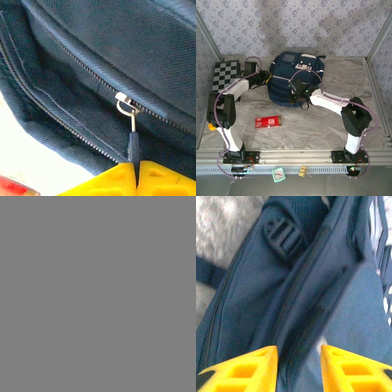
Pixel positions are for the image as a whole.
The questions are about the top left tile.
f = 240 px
Depth estimate for the surface at (x=91, y=95), please. (in inches) Number only.
Answer: 5.1
Depth estimate for the surface at (x=175, y=119), please. (in inches) Number only.
Answer: 3.2
Depth estimate for the surface at (x=109, y=142), please. (in inches) Number only.
Answer: 4.7
Depth estimate for the surface at (x=102, y=61), please. (in inches) Number only.
Answer: 3.4
Depth estimate for the surface at (x=162, y=182), please. (in inches) Number only.
Answer: 2.9
